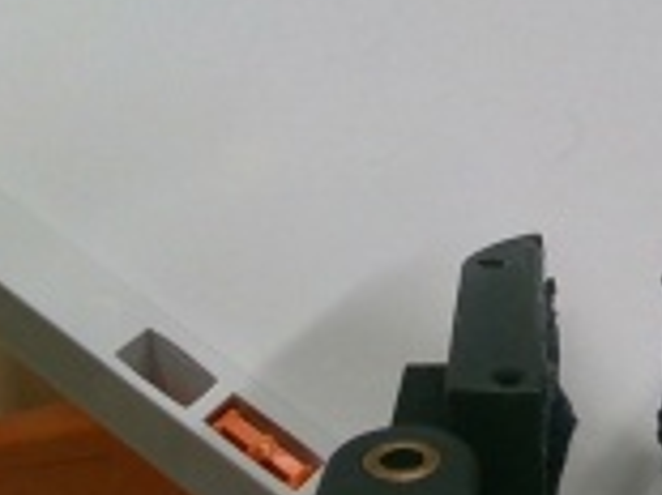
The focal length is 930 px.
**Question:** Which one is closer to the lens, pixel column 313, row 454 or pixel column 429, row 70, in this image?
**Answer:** pixel column 313, row 454

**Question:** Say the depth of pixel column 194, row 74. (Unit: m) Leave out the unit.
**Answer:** 0.133

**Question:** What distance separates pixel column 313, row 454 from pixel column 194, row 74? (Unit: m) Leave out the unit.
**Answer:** 0.065

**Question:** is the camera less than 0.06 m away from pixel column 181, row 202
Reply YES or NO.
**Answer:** NO.

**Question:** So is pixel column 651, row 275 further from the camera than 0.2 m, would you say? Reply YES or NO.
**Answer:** NO.

